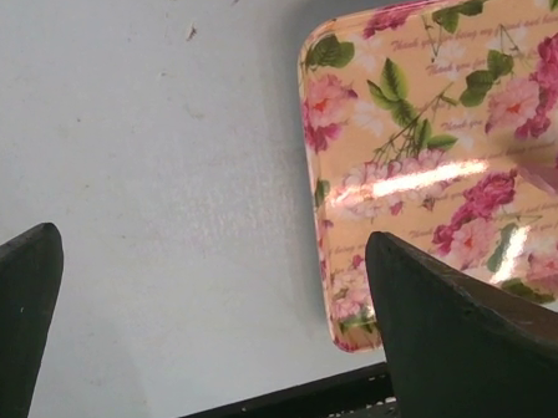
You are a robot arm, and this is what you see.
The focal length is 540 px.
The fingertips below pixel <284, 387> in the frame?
No

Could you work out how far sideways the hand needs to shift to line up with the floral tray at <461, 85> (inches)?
Right 6 in

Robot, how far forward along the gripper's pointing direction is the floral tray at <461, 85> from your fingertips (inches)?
Approx. 6 in

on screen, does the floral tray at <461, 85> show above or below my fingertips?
Above

